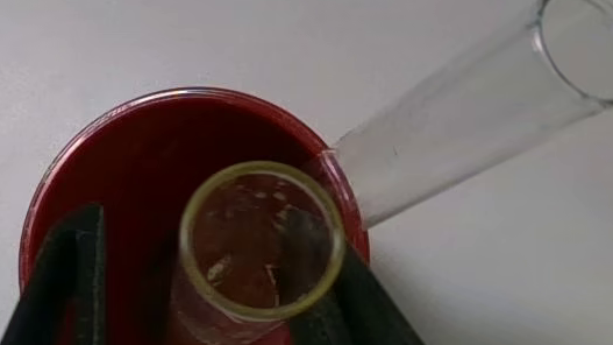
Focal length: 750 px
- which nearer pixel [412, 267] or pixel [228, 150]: pixel [228, 150]
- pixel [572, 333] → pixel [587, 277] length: 0.019 metres
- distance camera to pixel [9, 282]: 0.264 metres
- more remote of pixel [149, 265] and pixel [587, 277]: pixel [587, 277]
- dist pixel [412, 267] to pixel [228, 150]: 0.095 metres
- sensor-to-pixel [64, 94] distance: 0.282 metres
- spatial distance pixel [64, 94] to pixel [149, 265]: 0.096 metres
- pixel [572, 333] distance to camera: 0.257 metres
